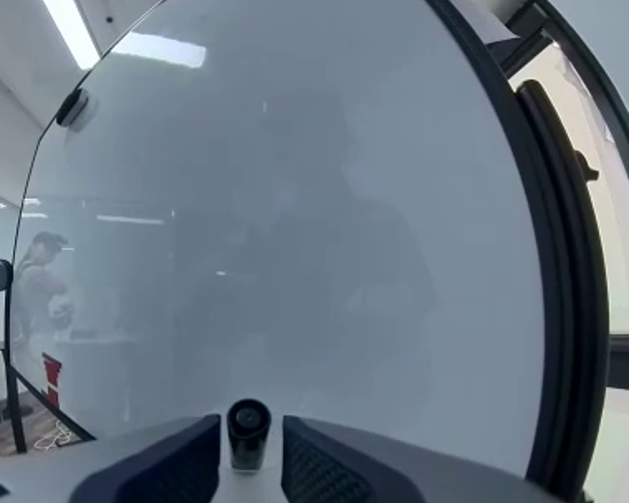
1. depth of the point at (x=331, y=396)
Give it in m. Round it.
0.14 m
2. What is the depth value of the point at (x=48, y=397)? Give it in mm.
253 mm
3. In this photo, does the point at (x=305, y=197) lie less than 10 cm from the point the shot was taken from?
no
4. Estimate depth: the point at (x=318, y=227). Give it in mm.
173 mm
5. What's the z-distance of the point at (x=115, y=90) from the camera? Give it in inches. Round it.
14 in
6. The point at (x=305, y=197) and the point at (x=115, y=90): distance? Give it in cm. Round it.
50 cm
